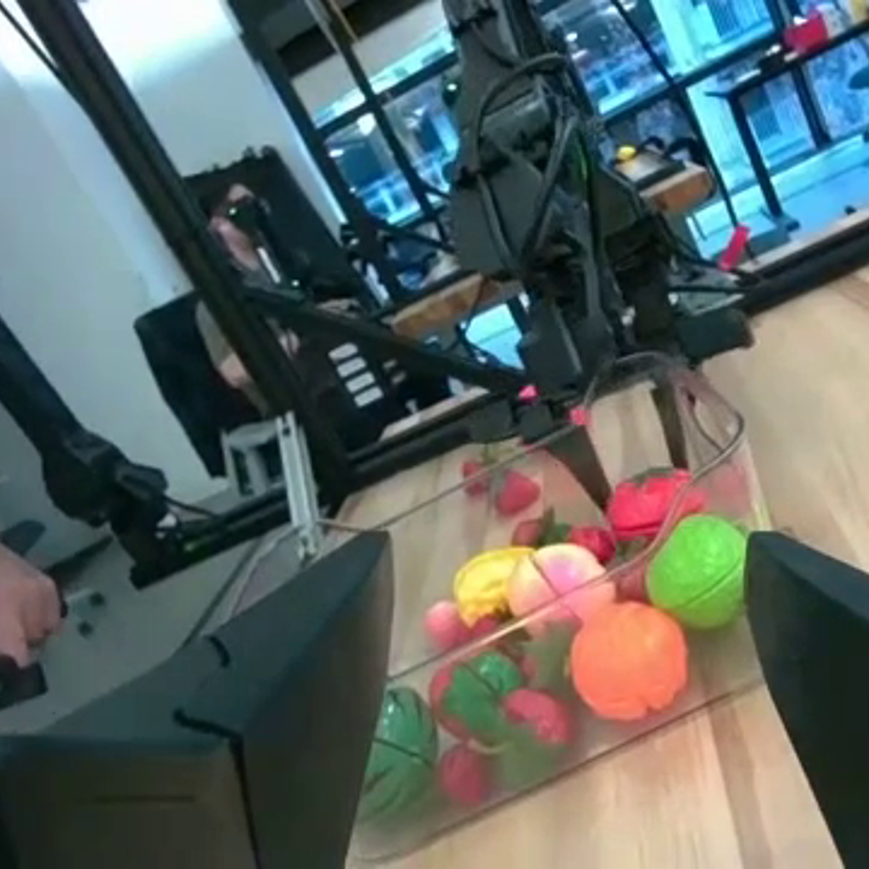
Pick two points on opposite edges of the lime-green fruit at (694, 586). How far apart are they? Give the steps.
Physical size ~ 4.5 cm
Edge pixels: (693, 628), (698, 515)
Size in pixels = sqrt((698 - 693)**2 + (628 - 515)**2) = 113 px
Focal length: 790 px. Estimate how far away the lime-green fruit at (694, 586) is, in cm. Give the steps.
Distance = focal length * physical size / size in pixels = 790 * 4.5 / 113 = 31.5 cm
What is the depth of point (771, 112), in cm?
348.7
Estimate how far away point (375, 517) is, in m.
0.737
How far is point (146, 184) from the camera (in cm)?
70.0
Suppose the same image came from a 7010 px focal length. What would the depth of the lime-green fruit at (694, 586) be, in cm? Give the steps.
Distance = focal length * physical size / size in pixels = 7010 * 4.5 / 113 = 279.2 cm
